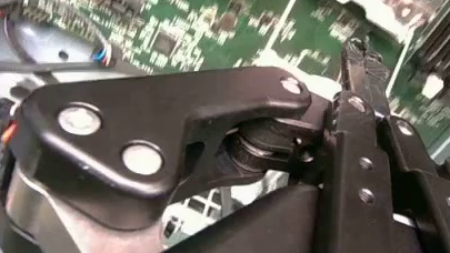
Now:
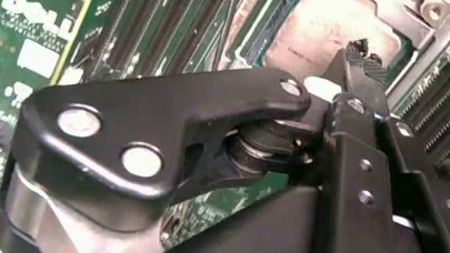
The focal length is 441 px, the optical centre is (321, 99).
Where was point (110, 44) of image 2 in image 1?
out of view
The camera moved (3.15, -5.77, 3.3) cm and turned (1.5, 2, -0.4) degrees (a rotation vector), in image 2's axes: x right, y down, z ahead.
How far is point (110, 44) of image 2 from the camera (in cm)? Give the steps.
Match in image 1: out of view, so can't triangulate
Depth ≈ 16.6 cm
